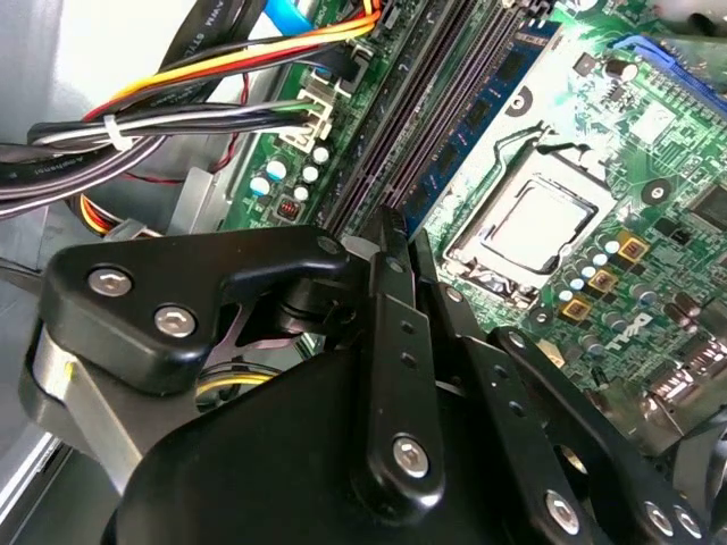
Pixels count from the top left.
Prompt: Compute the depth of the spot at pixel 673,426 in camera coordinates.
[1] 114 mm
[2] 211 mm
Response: 2

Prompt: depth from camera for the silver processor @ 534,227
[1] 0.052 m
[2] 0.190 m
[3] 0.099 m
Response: 2

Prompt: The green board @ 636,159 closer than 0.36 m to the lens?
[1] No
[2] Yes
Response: 2

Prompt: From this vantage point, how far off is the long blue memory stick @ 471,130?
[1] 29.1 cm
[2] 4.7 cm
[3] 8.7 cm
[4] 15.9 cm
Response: 4

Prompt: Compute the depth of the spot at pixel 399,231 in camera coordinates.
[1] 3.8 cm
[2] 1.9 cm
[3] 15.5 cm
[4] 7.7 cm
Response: 3

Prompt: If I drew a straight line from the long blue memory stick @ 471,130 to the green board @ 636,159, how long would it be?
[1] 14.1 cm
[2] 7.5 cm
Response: 2

